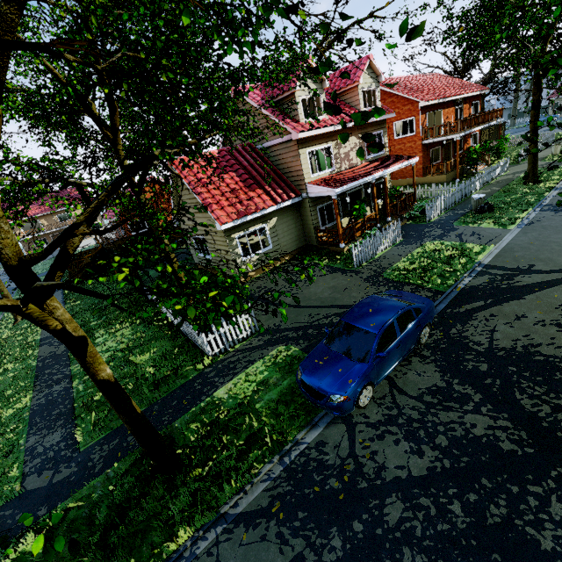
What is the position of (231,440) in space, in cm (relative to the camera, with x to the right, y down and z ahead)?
(-117, 375, 661)

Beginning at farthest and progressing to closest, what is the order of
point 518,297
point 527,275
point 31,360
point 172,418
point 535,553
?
point 31,360, point 527,275, point 518,297, point 172,418, point 535,553

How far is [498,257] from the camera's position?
11438 mm

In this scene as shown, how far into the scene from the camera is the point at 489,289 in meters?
9.62

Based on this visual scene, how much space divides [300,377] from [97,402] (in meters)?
6.75

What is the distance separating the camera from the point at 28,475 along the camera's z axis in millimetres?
7031

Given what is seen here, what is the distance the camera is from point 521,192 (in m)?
17.9

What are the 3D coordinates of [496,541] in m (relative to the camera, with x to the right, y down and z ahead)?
(3.12, 3.77, 4.07)

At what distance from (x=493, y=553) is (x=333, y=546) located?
2.25 m

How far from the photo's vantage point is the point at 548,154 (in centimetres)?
2578

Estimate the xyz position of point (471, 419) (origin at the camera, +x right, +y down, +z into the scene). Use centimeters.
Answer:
(390, 283, 576)

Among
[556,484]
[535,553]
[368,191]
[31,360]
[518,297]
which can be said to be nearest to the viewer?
[535,553]

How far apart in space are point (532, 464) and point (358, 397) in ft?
9.87

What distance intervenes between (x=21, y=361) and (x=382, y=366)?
51.5 ft

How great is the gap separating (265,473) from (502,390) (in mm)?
5424

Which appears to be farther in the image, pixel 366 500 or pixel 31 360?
pixel 31 360

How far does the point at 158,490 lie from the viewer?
5.79m

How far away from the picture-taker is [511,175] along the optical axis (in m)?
22.3

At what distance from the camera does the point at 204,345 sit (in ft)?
31.0

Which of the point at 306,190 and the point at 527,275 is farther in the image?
the point at 306,190

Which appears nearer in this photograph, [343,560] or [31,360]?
[343,560]

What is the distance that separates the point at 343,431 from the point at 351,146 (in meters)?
15.8

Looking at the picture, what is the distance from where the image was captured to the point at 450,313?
8.98 meters
